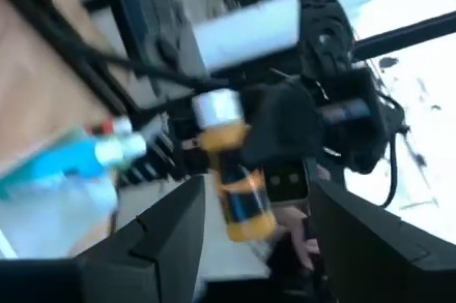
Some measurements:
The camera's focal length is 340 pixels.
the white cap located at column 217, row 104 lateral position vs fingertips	2 centimetres to the left.
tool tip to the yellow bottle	10 centimetres.
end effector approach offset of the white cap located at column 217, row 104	11 centimetres.
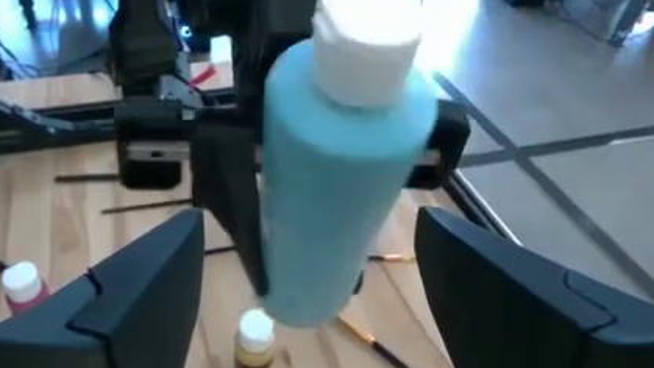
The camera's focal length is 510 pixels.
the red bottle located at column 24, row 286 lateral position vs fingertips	21 centimetres to the left.
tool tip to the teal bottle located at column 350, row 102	4 centimetres.
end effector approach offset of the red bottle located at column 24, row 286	25 centimetres.
